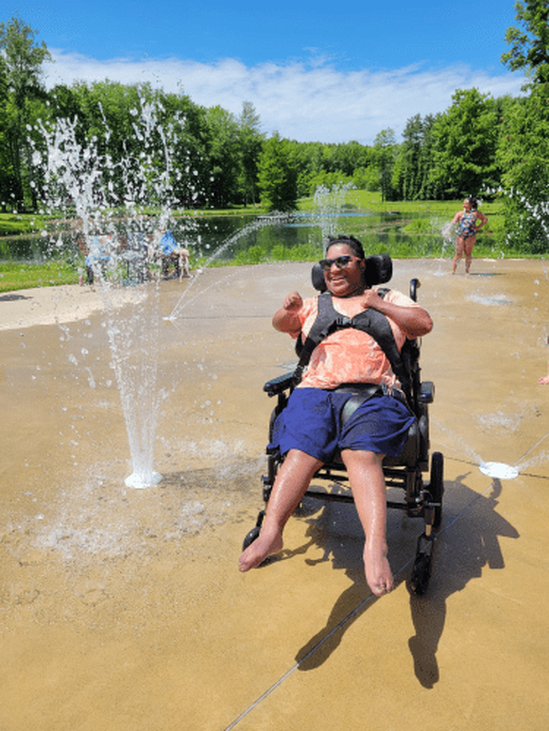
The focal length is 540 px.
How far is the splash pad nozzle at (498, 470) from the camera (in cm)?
360.9
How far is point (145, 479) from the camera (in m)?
3.524
